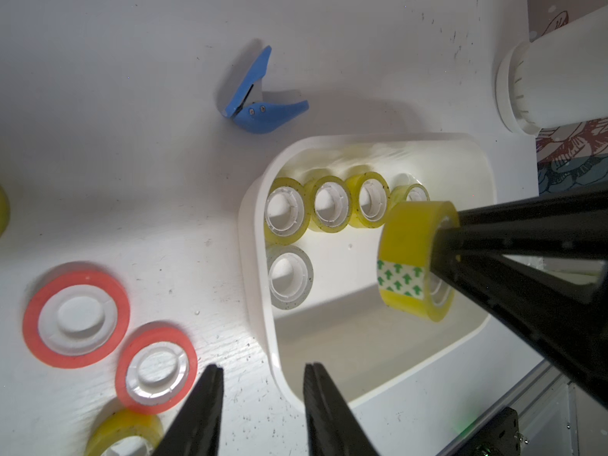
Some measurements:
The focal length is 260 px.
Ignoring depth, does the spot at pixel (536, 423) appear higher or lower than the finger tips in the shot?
lower
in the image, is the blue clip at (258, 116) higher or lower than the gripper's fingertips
higher
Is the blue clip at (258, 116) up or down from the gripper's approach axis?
up
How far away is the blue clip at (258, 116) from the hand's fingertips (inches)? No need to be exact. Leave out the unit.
6
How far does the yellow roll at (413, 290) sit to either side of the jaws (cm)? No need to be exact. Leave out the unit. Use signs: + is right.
5
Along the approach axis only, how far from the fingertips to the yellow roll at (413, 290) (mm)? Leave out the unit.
14
